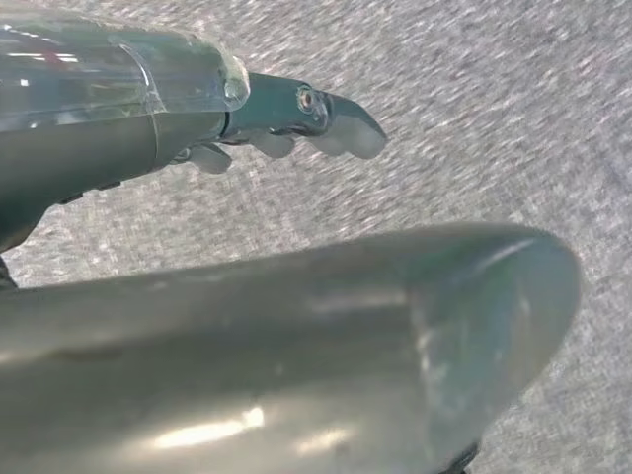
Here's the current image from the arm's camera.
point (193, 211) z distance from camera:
68.3 cm.
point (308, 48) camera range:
65.3 cm.
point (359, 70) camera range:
63.6 cm.
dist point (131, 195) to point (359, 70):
42.5 cm.
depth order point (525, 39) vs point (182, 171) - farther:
Point (182, 171).
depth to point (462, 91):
60.8 cm.
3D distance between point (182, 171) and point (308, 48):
28.0 cm.
